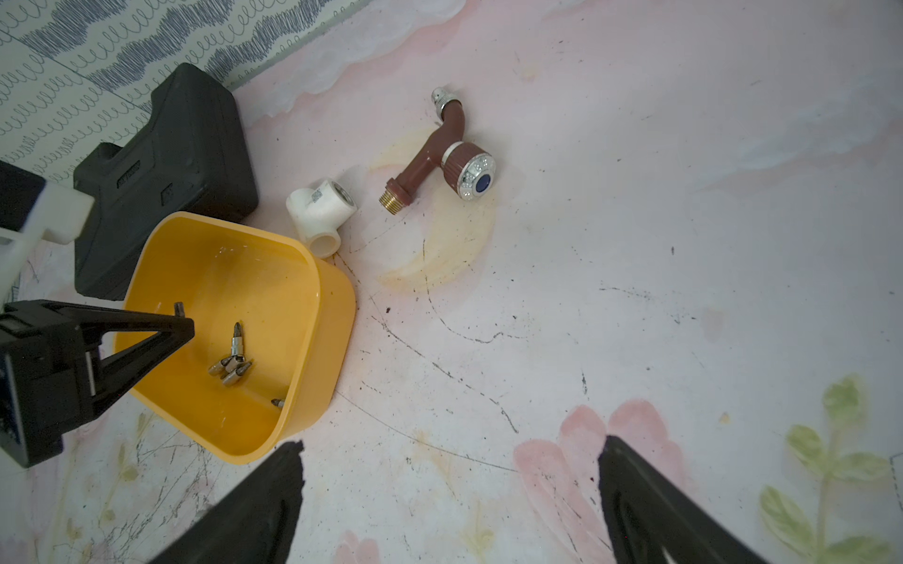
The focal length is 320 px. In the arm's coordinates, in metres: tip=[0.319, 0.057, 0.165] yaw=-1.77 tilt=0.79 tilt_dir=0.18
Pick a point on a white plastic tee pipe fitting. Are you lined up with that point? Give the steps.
White plastic tee pipe fitting: pixel (320, 209)
Spot straight below the gripper: (520, 403)
Gap right in the image: about -0.168 m
Gap up in the image: about 0.153 m
Image right, in the arm's axes = (cos(yaw), sin(yaw)) = (cos(-1.77), sin(-1.77)) = (-0.198, -0.980)
Image up, in the arm's axes = (-sin(yaw), cos(yaw)) = (0.980, -0.198)
Move = gap right * image right + gap up * image up = -0.168 * (-0.198, -0.980) + 0.153 * (0.980, -0.198) = (0.183, 0.134) m
Target = tip + move = (0.319, 0.057) + (0.183, 0.134) = (0.502, 0.191) m
Distance to move = sqrt(0.183^2 + 0.134^2) = 0.227 m
Lined up (within 0.02 m)? 0.227 >= 0.02, so no
